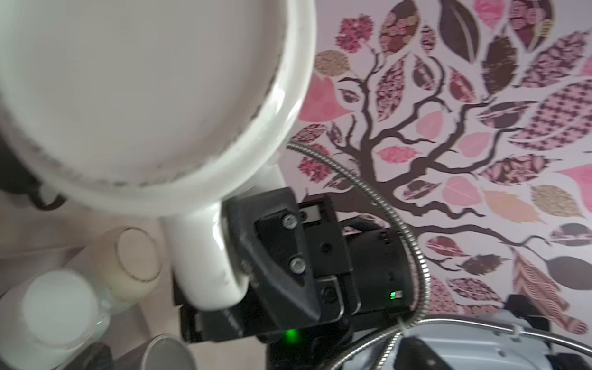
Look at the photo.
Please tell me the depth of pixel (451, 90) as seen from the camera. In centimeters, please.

69.1 centimeters

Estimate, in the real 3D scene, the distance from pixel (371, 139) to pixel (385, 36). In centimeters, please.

21.4 centimeters

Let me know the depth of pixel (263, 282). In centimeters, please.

12.3 centimeters

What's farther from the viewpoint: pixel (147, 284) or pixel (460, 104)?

pixel (460, 104)

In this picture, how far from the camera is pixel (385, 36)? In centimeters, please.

72.8 centimeters

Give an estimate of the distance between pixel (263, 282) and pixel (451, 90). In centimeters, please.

68.5 centimeters

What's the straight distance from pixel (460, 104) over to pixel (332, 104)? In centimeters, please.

25.2 centimeters

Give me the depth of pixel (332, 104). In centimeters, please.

75.5 centimeters

